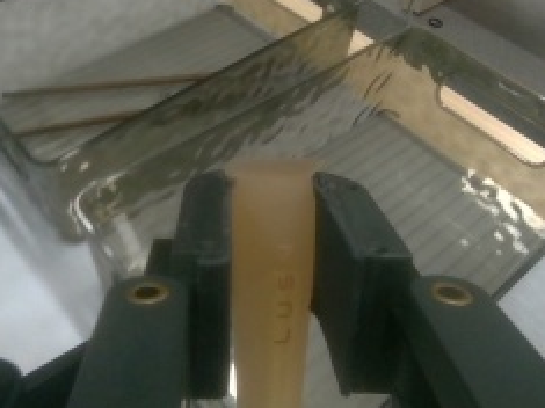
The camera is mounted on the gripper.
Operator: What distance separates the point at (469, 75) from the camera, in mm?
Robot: 338 millimeters
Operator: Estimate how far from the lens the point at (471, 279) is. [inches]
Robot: 12.4 inches
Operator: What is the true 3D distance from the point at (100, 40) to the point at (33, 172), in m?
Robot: 0.194 meters
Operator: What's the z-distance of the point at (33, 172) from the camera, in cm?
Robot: 24.7 centimeters
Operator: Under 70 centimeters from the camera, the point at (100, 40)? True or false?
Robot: True
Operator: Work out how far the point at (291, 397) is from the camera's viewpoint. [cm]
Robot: 9.2 centimeters
